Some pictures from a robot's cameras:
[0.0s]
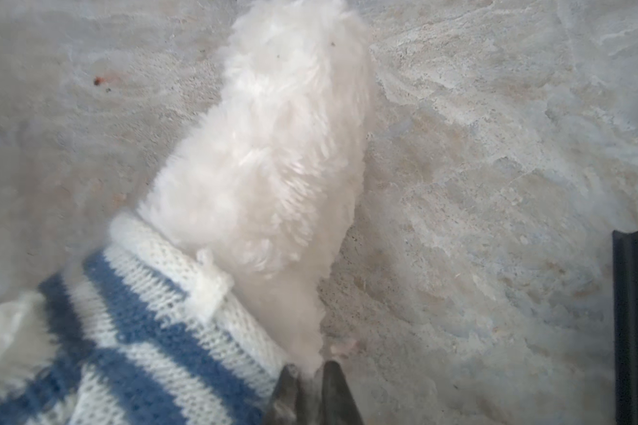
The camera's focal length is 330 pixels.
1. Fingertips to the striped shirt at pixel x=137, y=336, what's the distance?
0.05 meters in a straight line.
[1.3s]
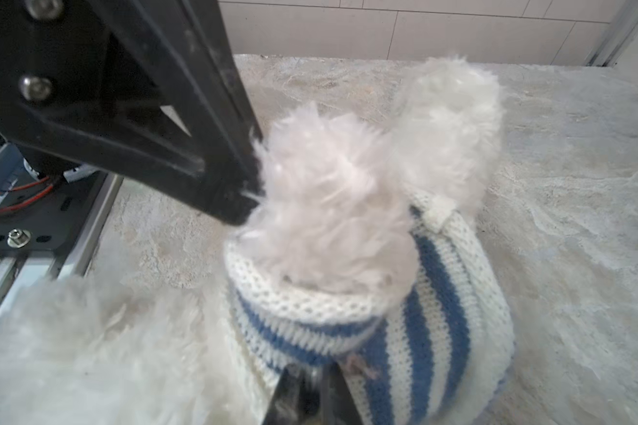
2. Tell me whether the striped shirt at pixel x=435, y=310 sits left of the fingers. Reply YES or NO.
NO
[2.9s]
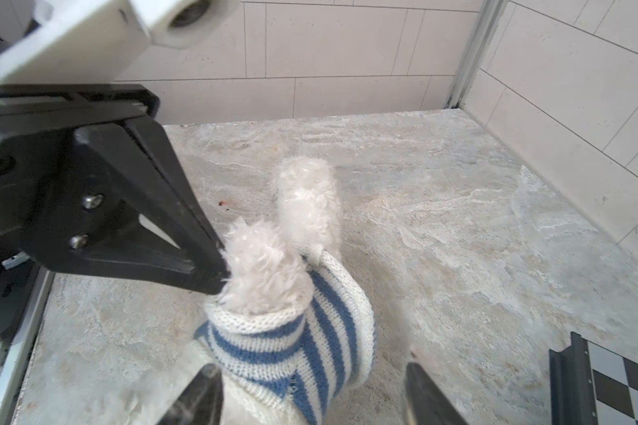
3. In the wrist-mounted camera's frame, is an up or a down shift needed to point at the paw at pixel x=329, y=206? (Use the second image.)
Up, in the camera frame.
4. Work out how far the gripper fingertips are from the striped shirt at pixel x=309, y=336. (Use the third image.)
roughly 0.09 meters
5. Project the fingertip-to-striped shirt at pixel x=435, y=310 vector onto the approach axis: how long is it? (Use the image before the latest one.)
About 0.02 meters along the axis.
